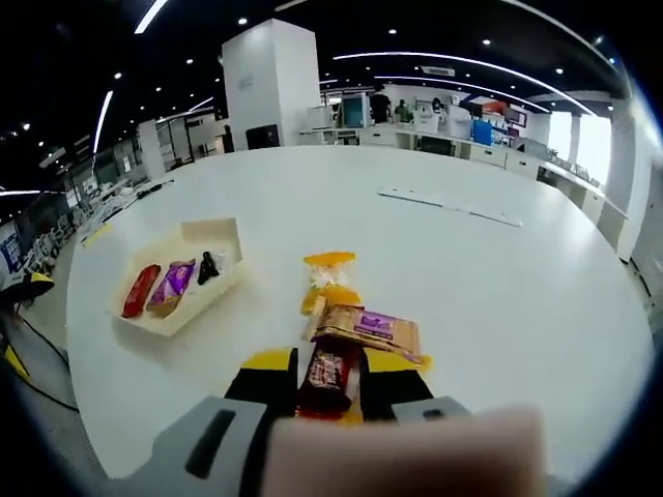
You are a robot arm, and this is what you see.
Find the distance between the yellow-ended bag at (328,279) and the camera.
19.6 cm, roughly.
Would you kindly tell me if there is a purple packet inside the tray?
Yes, there is a purple packet in the tray.
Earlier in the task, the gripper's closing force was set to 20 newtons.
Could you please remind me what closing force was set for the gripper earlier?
The gripper's closing force was set to 20 newtons.
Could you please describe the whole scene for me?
A gripper is reaching over a large white table with several wrapped snack packets on it. A pale tray on the left already holds a few items, including a red packet and a purple one. Behind the table is an office-like room with a dark ceiling, strip lights, a white pillar and desks.
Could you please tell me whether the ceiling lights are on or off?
They are on.
